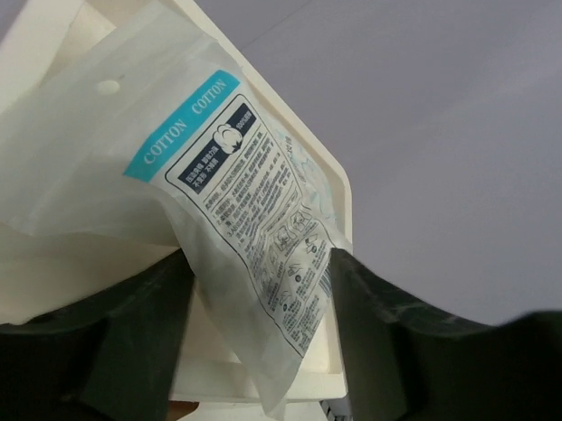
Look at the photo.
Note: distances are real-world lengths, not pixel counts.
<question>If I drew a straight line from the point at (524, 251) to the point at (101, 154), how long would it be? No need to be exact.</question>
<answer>60 cm.</answer>
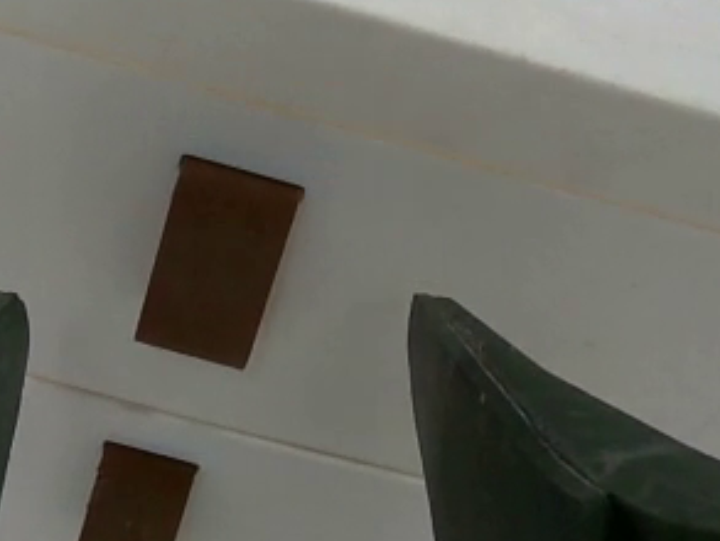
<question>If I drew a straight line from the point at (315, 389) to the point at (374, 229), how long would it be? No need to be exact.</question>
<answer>4 cm.</answer>
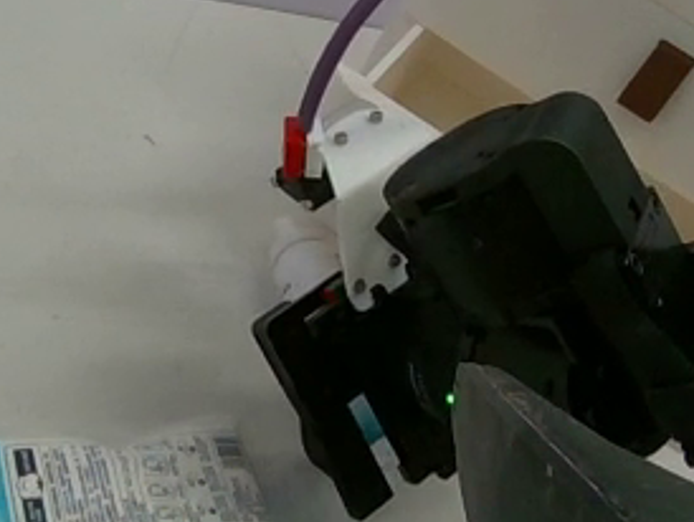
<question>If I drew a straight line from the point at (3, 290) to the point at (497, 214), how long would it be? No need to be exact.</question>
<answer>30 cm.</answer>
